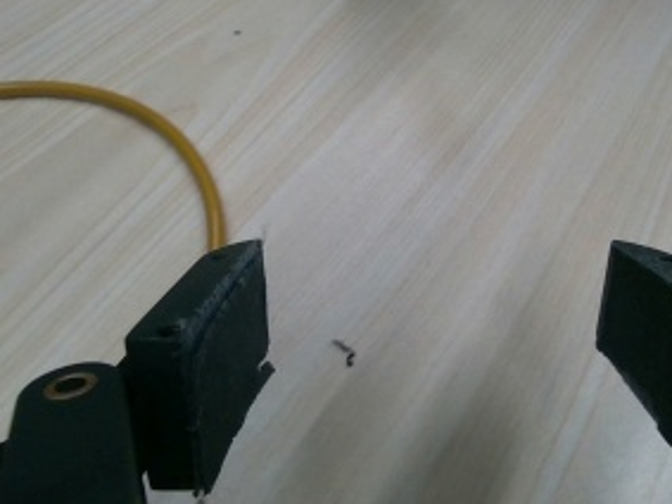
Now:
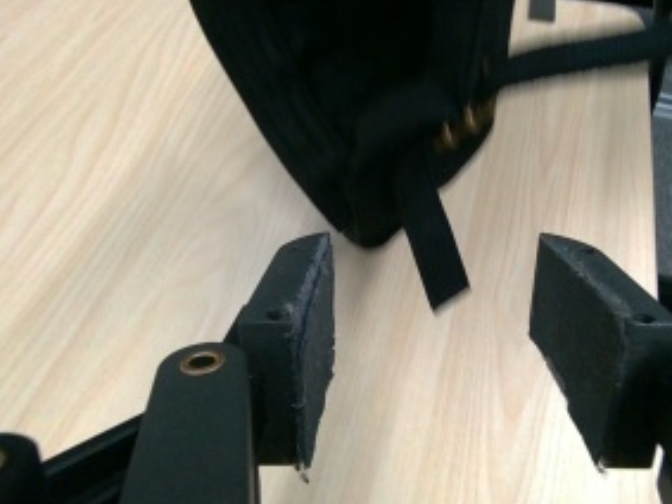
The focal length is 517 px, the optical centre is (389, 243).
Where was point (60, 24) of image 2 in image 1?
out of view
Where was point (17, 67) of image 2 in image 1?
out of view
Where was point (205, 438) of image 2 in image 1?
on the gripper
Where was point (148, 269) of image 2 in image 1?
out of view
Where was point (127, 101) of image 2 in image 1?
out of view
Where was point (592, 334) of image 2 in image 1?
on the gripper
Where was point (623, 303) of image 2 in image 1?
on the gripper
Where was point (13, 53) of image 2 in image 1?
out of view
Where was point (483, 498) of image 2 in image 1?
out of view
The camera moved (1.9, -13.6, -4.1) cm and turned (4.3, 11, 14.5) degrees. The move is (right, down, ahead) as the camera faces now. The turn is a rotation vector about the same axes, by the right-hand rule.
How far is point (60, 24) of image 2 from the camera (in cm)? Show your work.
Same point in image 1: out of view, so can't triangulate
Depth by eye ≈ 39.8 cm
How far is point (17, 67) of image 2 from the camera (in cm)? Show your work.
Same point in image 1: out of view, so can't triangulate
Depth by eye ≈ 37.0 cm
